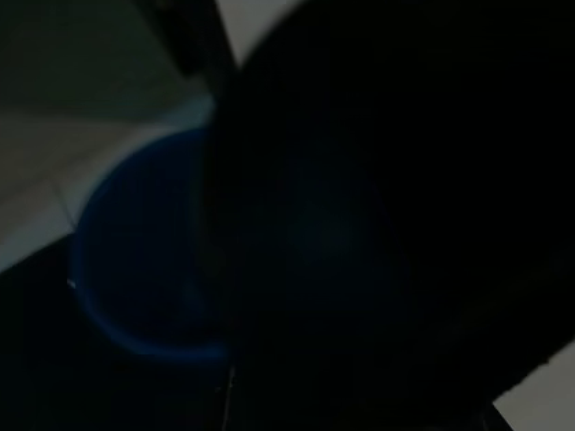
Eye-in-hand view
Can you tell me whether the spot at (17, 268) or the spot at (229, 412) is closer to the camera? -> the spot at (229, 412)
Looking at this photo, is the spot at (352, 204) farther from the camera than the spot at (22, 264)? Return a boolean. -> false
Answer this for the image: the spot at (121, 173) closer to the camera than the spot at (11, 274)? Return a boolean. -> true
what depth is the spot at (56, 184) at
(Unit: centimetres) -> 94.7cm
Distance between the spot at (121, 173) and the spot at (229, 412) please
(Unit: centimetres) -> 58.7cm
